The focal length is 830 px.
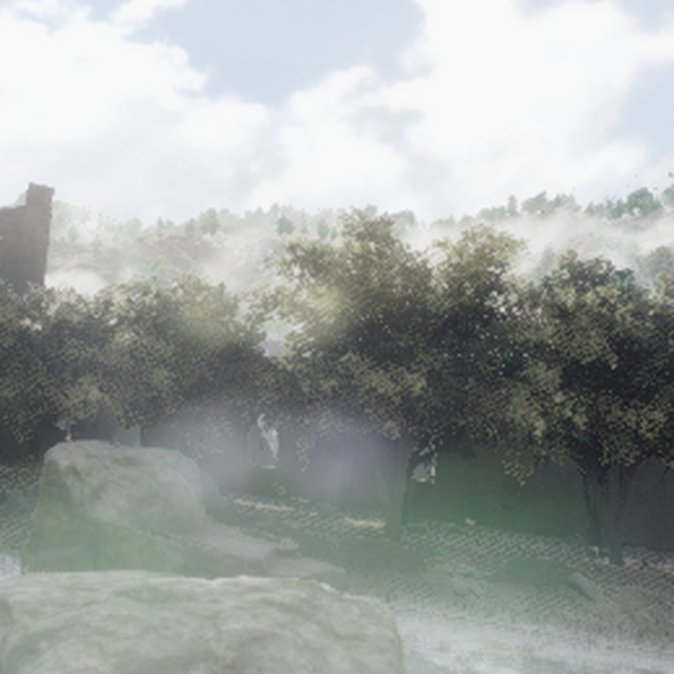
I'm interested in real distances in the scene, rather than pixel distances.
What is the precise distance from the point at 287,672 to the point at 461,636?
11.4m

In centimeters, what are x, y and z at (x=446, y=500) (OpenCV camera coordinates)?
(551, 874, 4378)

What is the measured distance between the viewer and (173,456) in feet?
85.2

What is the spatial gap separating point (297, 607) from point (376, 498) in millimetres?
28574

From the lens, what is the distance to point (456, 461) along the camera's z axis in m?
44.1

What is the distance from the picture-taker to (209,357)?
3032cm

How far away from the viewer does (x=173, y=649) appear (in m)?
13.8

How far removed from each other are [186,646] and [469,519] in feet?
104

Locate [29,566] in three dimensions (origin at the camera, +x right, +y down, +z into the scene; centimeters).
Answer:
(-826, 619, 2135)

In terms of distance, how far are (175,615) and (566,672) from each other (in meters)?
13.1

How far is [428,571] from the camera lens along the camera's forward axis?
28352 mm

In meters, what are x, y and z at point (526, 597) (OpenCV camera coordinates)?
(6.13, 8.69, 27.71)

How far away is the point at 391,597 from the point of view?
1014 inches

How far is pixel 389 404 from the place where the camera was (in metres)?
29.6

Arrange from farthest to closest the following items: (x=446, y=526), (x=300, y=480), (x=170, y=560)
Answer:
(x=300, y=480) → (x=446, y=526) → (x=170, y=560)

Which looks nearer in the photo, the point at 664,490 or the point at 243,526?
the point at 243,526

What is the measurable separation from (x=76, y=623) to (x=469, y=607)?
613 inches

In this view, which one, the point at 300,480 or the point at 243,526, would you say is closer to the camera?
the point at 243,526

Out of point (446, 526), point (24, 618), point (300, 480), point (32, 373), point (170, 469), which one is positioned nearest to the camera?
point (24, 618)

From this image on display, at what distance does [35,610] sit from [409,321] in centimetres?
1840

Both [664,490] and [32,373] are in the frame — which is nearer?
[32,373]

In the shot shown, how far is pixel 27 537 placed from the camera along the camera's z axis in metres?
23.6

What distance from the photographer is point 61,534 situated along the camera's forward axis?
21.6 m
